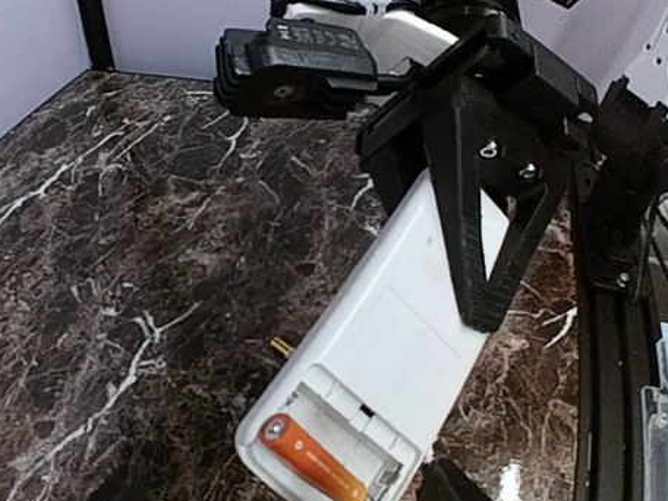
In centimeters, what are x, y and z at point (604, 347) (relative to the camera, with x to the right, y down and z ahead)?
(22.9, 8.3, 37.9)

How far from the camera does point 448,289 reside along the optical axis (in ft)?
0.550

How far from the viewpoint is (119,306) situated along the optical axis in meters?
0.388

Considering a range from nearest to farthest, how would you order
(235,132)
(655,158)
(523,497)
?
(523,497), (655,158), (235,132)

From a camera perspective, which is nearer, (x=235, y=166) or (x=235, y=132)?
(x=235, y=166)

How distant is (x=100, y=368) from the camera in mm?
346

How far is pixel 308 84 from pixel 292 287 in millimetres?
269

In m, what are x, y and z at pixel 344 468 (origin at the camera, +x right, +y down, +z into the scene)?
(0.004, 0.064, 0.138)

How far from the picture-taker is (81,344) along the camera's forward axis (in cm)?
35.9

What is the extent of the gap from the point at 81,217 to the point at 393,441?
0.426 metres

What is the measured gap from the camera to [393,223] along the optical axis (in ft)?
0.573

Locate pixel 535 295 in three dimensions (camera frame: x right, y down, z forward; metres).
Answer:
(0.177, 0.040, 0.418)

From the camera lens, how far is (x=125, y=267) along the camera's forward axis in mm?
419

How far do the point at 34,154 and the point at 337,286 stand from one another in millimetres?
416

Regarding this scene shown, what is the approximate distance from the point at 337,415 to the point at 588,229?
0.415m

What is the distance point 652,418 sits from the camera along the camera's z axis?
1.078ft

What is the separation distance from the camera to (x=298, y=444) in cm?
12.5

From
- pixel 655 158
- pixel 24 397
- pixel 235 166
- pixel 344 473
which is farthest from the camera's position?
pixel 235 166

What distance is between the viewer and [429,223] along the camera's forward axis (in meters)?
0.171

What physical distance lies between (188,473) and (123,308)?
0.156m

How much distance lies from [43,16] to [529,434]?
2.615ft

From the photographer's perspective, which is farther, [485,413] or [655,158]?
[655,158]
